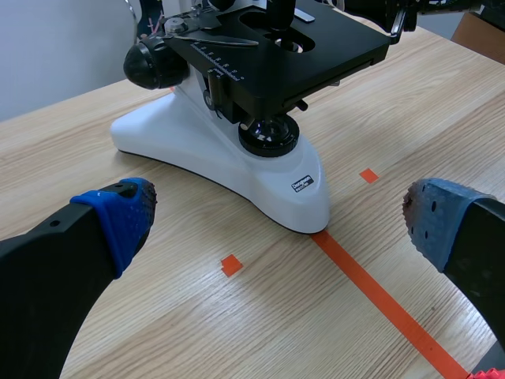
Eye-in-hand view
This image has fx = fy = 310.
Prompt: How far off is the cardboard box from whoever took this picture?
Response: Approximately 754 mm

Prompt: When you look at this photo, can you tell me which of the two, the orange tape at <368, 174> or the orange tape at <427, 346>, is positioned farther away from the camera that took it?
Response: The orange tape at <368, 174>

